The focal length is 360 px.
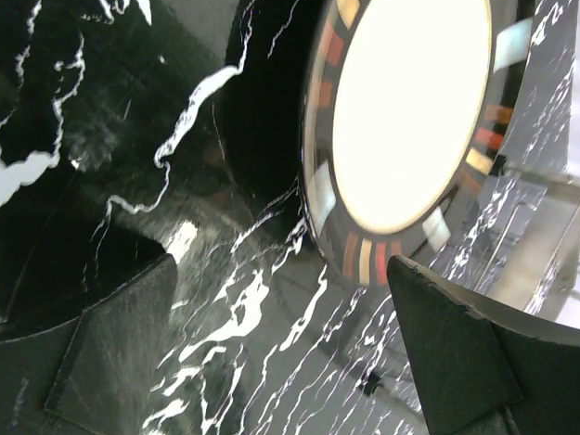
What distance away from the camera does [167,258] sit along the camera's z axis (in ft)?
0.469

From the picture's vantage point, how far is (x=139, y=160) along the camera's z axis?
0.425 ft

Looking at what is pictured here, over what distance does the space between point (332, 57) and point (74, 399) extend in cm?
14.0

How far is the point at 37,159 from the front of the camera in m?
0.109

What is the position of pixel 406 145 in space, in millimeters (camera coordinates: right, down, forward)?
(72, -45, 224)

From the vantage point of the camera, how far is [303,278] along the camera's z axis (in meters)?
0.220

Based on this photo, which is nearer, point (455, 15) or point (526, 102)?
point (455, 15)

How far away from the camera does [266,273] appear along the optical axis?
0.643ft

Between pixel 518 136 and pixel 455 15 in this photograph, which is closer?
pixel 455 15

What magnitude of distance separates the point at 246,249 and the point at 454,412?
11.4 centimetres

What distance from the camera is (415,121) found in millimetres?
222

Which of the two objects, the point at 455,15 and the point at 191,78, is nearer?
the point at 191,78

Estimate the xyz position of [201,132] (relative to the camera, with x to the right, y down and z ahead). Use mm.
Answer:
(-35, -33, 142)

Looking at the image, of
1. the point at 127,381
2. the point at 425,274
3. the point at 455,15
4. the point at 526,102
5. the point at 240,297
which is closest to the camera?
the point at 127,381

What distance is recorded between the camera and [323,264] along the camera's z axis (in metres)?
0.228

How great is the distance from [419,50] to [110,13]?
6.26 inches

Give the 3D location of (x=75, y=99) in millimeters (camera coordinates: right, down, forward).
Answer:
(-66, -36, 110)

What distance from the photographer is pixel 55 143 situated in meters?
0.110

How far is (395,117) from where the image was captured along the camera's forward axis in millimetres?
207

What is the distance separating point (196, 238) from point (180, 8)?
0.088 m

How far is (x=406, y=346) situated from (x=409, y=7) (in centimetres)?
16.2

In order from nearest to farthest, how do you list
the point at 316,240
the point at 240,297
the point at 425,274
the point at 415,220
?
the point at 425,274, the point at 316,240, the point at 240,297, the point at 415,220

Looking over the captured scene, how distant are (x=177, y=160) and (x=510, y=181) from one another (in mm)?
416
